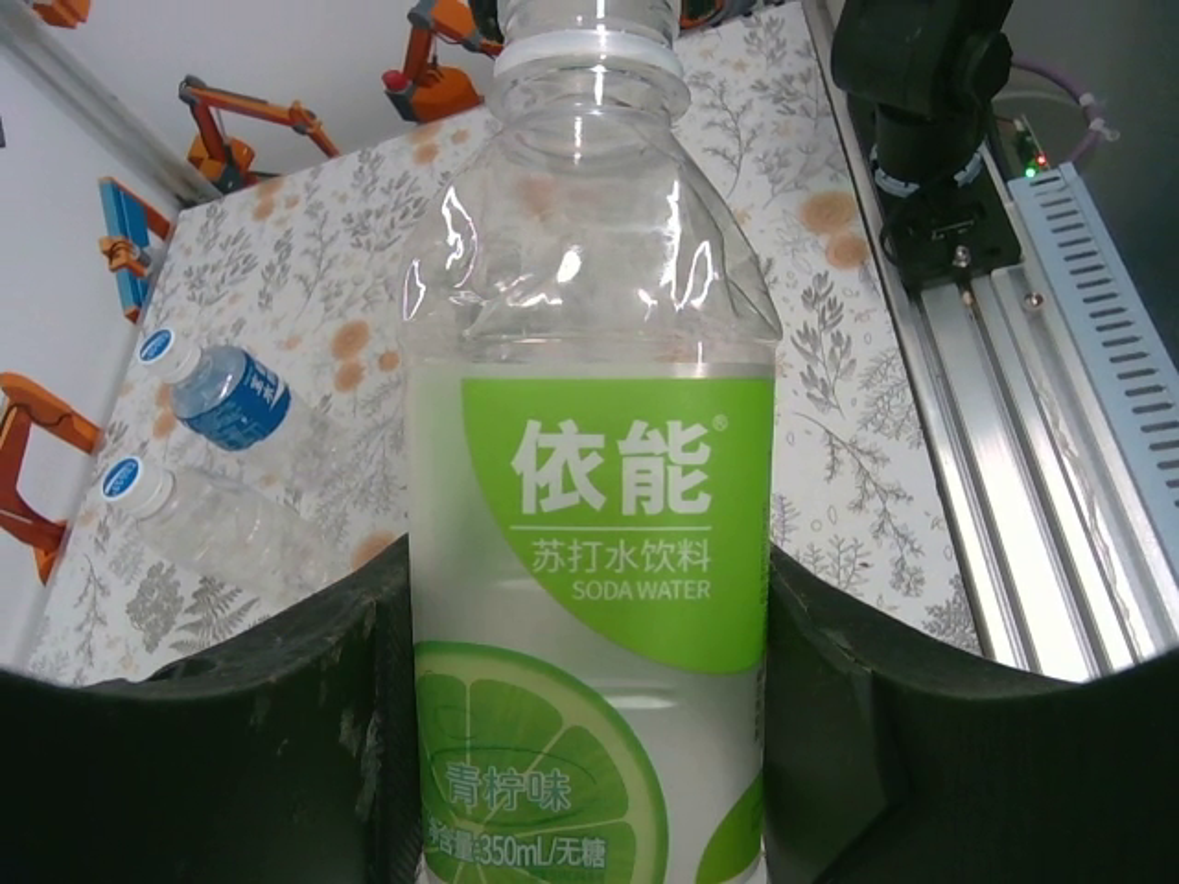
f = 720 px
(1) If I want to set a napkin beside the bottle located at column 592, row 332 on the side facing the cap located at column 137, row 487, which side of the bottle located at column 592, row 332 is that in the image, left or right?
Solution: Left
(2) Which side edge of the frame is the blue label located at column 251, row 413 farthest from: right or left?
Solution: Right
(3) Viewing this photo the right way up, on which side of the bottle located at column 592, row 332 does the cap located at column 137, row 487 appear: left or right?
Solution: Left
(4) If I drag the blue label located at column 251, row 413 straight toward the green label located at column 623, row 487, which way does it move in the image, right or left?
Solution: Right
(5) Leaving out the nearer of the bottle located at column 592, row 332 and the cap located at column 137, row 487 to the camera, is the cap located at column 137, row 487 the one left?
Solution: Yes
